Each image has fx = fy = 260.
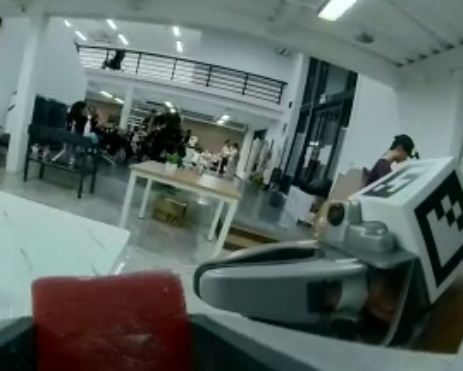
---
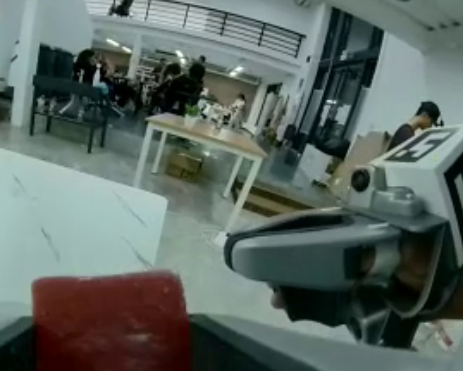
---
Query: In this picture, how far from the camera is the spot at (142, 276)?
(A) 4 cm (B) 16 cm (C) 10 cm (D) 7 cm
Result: C
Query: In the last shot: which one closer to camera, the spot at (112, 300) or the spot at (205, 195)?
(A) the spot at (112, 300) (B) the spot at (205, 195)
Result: A
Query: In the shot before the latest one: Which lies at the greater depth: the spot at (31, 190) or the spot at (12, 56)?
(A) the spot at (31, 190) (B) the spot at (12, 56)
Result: B
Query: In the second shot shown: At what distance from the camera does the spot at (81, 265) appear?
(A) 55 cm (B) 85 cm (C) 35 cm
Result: C
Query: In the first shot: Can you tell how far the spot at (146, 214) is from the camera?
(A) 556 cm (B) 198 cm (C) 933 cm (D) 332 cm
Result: D
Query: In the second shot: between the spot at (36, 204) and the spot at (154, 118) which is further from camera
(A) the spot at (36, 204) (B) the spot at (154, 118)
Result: B
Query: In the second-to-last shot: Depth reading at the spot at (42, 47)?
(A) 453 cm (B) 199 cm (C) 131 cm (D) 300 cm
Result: D
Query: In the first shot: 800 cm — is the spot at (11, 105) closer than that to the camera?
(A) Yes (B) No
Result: A
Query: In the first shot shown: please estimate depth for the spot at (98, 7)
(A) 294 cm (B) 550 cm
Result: A
